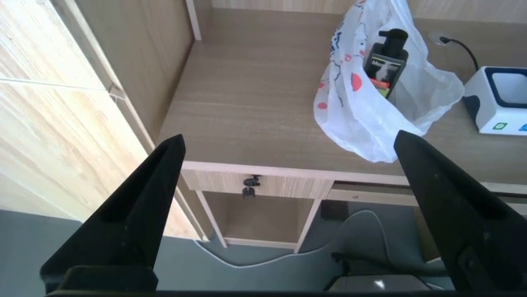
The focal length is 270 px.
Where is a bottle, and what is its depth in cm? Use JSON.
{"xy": [389, 56], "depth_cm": 45.1}
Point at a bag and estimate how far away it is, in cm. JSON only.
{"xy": [361, 120], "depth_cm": 42.3}
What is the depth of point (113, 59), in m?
0.371
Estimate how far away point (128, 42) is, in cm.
39.8
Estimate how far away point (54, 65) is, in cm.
35.3
